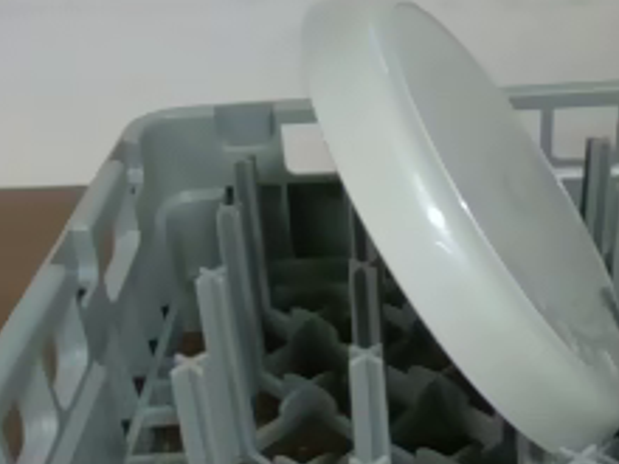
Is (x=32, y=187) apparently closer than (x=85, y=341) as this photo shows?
No

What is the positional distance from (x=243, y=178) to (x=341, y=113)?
207 millimetres

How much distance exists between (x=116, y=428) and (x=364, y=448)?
9.6cm

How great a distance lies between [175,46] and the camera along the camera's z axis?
60.9 centimetres

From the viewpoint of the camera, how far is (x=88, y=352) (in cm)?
33.8

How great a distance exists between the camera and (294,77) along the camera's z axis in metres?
0.608

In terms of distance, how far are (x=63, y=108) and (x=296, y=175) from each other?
234mm

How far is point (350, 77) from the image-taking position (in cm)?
26.2

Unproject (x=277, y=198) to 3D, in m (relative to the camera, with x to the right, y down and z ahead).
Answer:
(-0.016, -0.017, 0.473)

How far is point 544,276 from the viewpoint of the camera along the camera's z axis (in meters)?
0.283

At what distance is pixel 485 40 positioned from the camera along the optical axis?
58.3cm

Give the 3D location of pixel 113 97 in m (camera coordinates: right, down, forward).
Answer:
(-0.129, -0.089, 0.628)

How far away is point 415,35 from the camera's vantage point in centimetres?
30.6

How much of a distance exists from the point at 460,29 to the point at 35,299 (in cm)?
36.5

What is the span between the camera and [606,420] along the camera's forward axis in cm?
27.8

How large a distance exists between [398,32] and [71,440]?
171 millimetres

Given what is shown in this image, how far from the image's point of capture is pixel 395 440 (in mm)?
359

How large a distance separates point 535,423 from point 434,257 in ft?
0.202

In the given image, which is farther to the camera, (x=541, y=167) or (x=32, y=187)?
(x=32, y=187)

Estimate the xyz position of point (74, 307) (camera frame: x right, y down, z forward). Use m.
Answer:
(-0.083, 0.028, 0.333)
